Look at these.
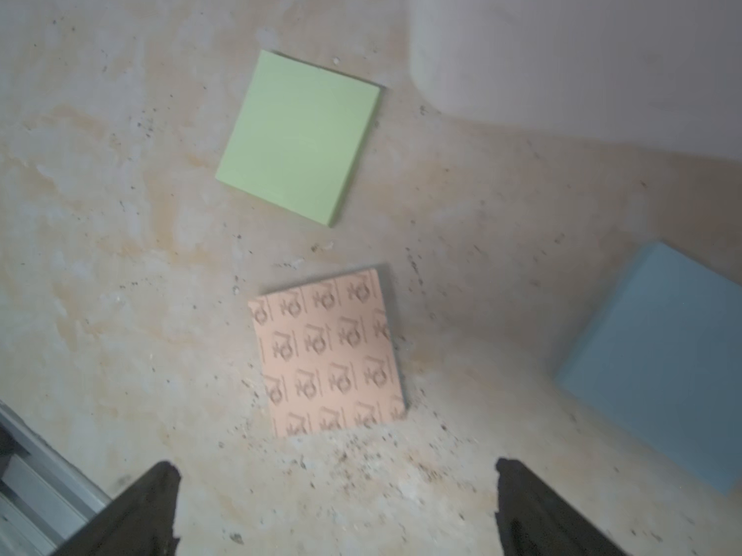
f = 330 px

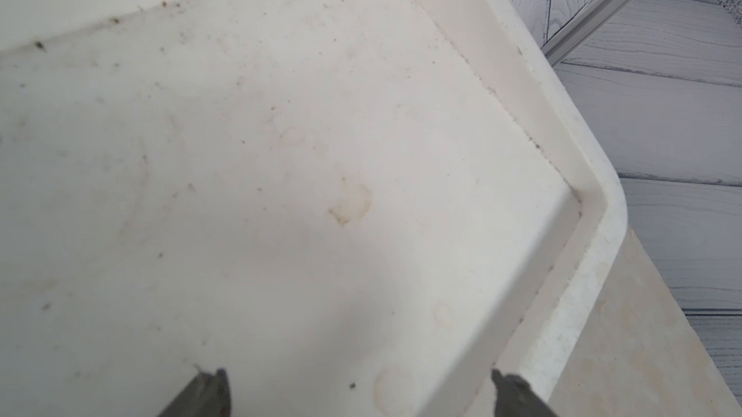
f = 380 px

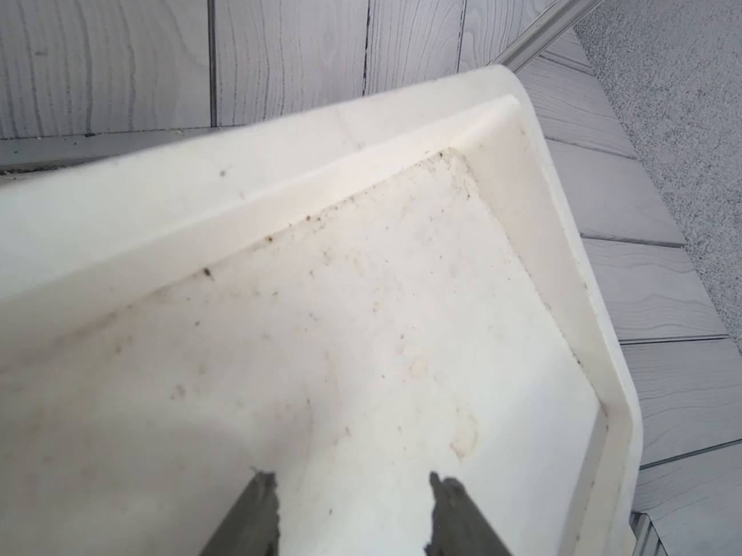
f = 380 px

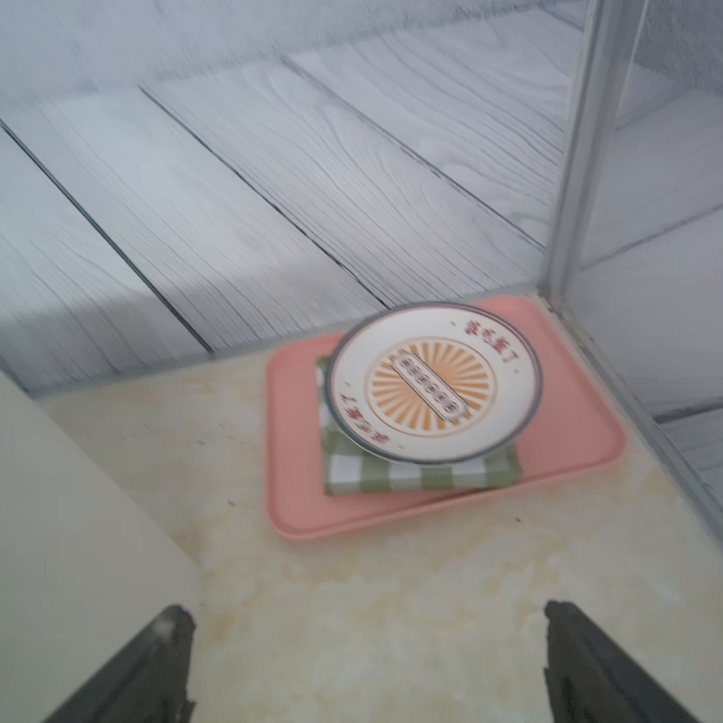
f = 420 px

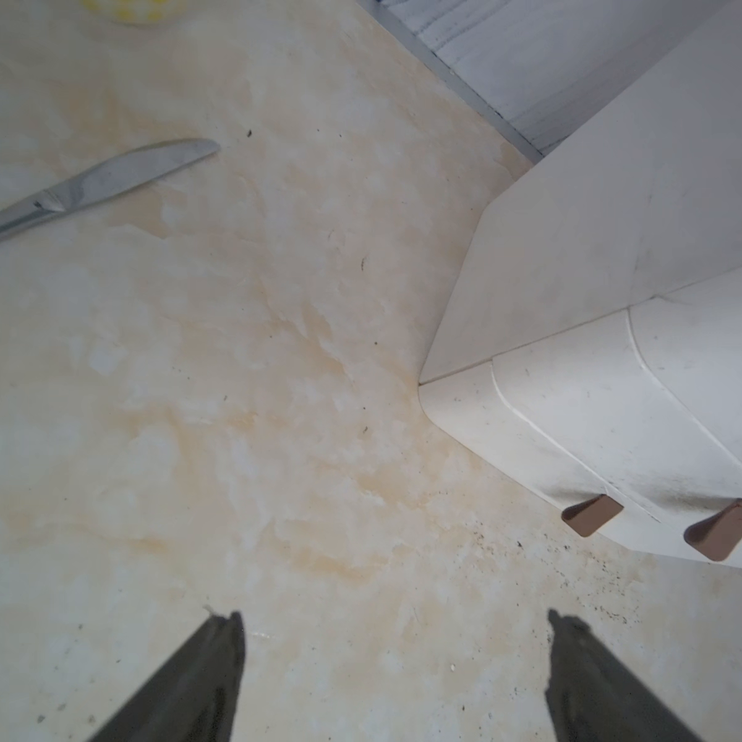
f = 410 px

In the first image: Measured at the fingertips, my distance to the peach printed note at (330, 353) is nine centimetres.
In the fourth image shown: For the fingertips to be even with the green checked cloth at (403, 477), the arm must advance nineteen centimetres.
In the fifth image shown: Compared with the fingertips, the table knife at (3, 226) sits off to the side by eighteen centimetres to the left.
